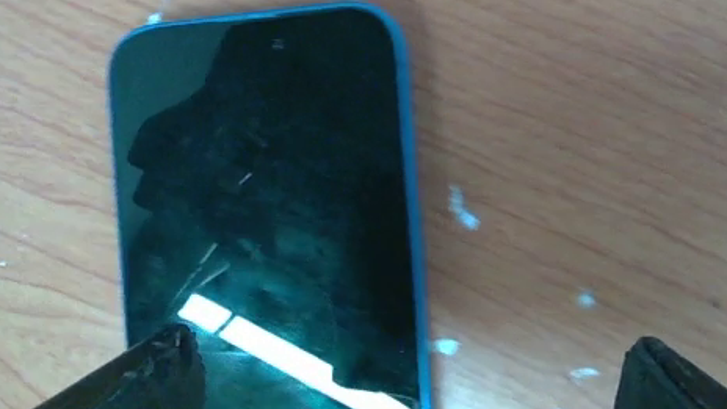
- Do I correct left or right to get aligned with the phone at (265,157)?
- left
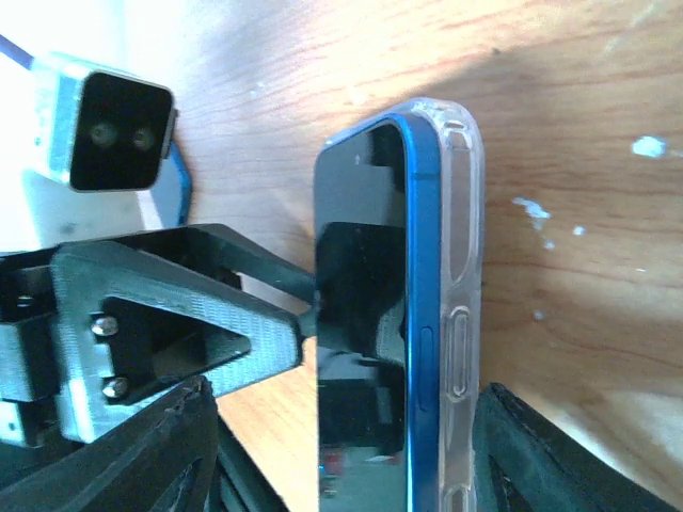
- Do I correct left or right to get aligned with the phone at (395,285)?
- right
